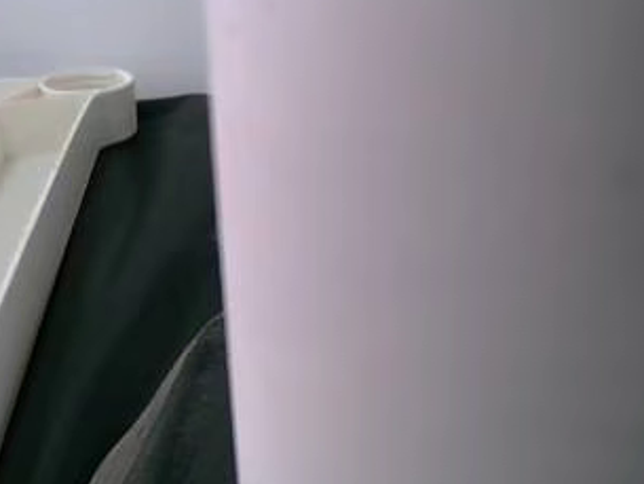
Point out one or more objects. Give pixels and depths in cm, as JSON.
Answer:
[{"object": "held leg", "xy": [623, 218], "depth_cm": 4.6}]

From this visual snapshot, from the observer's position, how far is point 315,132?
0.172 feet

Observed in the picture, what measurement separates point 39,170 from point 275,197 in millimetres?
452

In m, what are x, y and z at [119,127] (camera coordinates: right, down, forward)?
(-0.123, -0.071, 0.538)

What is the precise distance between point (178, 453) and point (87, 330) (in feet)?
0.924

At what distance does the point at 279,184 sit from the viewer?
56 millimetres

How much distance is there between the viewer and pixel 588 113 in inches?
1.76

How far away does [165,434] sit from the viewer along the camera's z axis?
0.239 ft

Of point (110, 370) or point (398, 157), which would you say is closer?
point (398, 157)

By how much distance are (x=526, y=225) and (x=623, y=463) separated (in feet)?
0.055

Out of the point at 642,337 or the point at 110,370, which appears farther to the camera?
the point at 110,370

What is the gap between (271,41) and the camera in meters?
0.053

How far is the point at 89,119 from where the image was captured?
0.513 meters

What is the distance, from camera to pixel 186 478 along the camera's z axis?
68 mm

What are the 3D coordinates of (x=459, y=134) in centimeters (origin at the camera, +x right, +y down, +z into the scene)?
(0.8, -0.6, 4.8)

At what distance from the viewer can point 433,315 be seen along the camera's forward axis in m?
0.052

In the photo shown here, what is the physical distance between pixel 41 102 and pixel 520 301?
521mm
